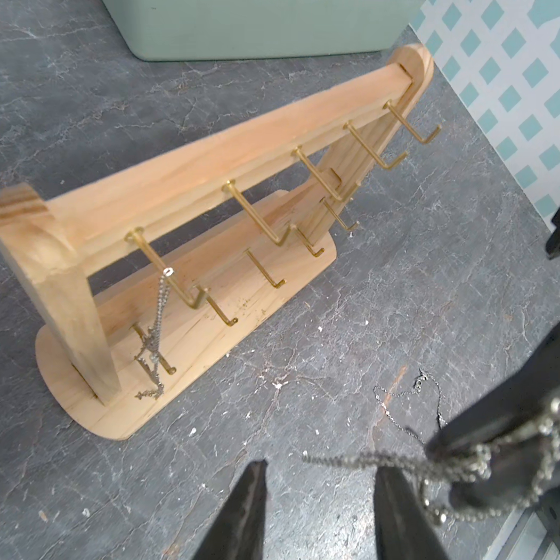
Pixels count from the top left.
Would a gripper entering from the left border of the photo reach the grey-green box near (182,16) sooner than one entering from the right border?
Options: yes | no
yes
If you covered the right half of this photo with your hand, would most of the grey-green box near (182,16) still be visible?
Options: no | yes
yes
